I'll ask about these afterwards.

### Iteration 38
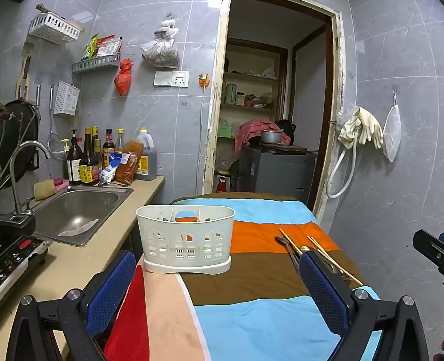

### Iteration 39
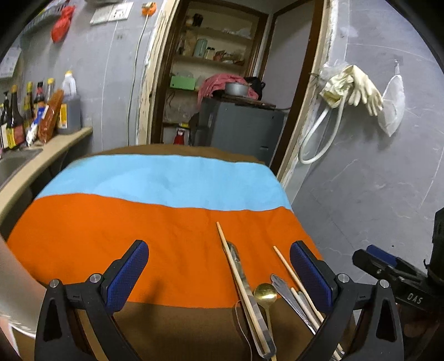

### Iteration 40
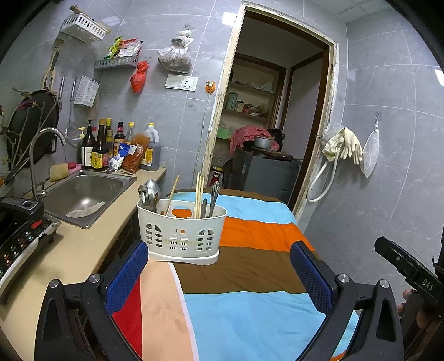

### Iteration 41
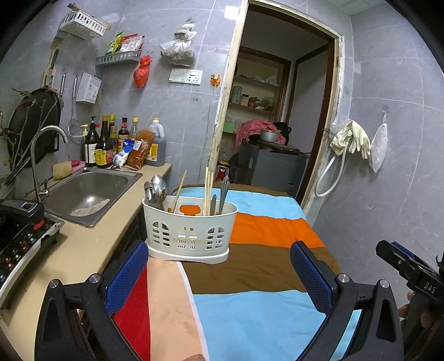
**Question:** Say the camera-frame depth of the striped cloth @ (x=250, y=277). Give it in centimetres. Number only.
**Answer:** 32.5

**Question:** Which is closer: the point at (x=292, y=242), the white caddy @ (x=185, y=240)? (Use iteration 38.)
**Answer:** white caddy @ (x=185, y=240)

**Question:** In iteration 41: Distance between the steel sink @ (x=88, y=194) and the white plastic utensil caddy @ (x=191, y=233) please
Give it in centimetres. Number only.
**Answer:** 69.3

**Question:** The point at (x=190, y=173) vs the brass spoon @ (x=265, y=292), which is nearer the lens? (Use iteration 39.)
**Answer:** brass spoon @ (x=265, y=292)

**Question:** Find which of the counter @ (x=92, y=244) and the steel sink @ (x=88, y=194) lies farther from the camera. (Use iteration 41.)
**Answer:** steel sink

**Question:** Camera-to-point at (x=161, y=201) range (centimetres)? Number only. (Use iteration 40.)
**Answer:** 36.3

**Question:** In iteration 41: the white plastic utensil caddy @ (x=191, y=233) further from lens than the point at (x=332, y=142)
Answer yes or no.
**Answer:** no

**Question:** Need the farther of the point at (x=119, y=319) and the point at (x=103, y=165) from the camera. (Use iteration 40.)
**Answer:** point at (x=103, y=165)

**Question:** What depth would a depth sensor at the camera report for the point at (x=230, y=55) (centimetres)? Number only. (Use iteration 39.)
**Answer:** 143.7

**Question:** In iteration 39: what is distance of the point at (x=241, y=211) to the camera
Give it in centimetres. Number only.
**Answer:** 28.3

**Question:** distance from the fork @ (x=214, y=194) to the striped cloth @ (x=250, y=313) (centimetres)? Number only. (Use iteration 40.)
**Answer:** 25.3

